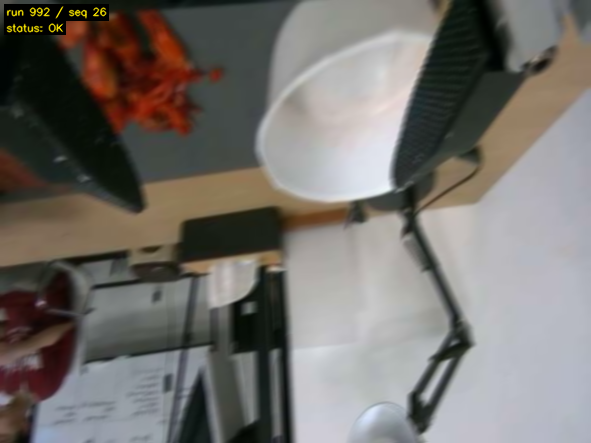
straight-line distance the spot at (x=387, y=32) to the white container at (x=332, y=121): 7.4 inches
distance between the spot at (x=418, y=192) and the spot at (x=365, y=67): 12.4 inches
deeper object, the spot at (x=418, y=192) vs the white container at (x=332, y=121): the spot at (x=418, y=192)
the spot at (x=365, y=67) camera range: 14.2 inches
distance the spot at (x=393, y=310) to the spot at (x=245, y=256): 13.9 inches
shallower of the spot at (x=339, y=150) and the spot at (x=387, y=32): the spot at (x=387, y=32)
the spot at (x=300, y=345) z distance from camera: 25.8 inches
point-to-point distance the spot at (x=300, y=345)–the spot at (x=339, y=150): 14.3 inches
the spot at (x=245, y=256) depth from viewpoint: 25.8 inches
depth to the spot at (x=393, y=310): 27.4 inches
